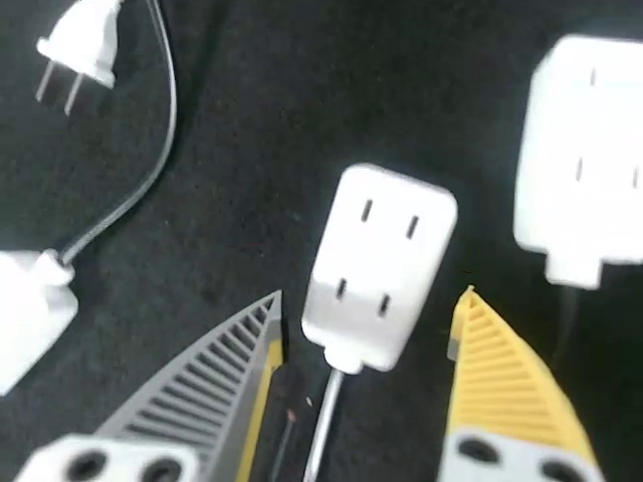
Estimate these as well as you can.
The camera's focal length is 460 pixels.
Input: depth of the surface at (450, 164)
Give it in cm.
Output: 13.3 centimetres
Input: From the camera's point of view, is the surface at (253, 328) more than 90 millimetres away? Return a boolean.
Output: true
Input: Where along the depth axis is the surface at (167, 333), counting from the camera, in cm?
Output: 15.6 centimetres
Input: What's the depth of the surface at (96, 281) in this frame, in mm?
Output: 162 millimetres
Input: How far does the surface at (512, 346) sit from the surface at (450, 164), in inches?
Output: 2.2 inches
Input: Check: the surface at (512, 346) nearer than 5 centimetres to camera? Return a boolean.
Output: false
